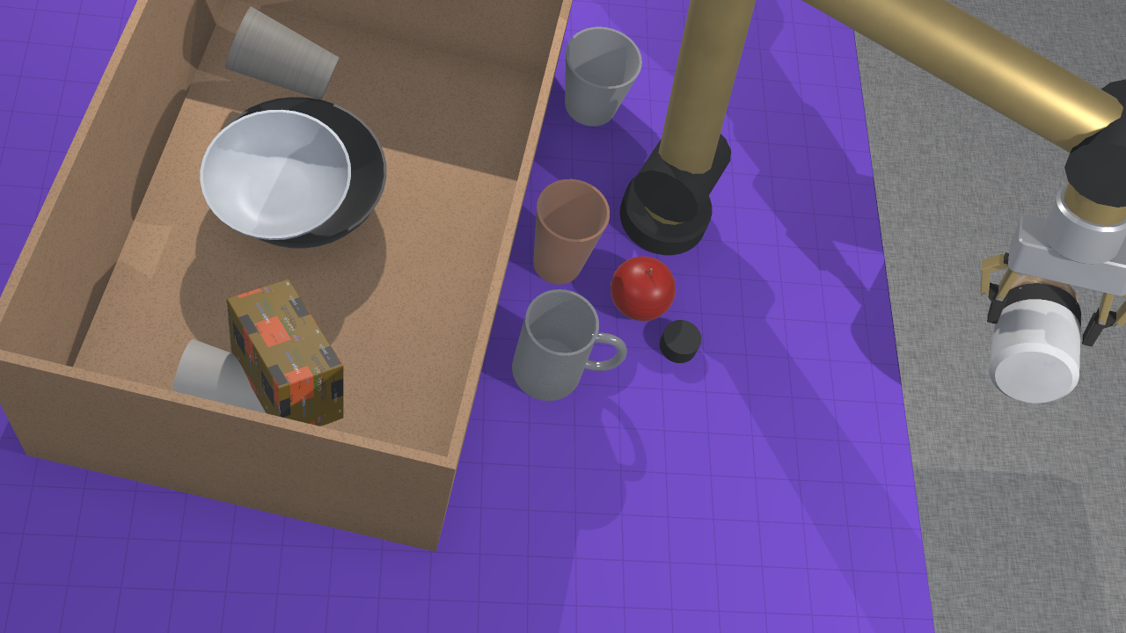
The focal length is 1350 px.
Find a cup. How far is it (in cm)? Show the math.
Pixel: (280, 56)
Edge pixels: (235, 36), (331, 77)
Size in pixels = √((331 − 235)² + (77 − 36)²) = 104 px
Actual size ≈ 10.5 cm
Distance from the camera = focal length × actual size / size in pixels = 1350 × 10.5 / 104 = 136.3 cm
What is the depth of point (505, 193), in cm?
149.9
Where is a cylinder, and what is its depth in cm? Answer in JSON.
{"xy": [680, 341], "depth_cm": 142.5}
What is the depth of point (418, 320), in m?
1.41
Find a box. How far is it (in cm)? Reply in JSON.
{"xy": [286, 355], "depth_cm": 121.0}
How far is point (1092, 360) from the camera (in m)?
2.57
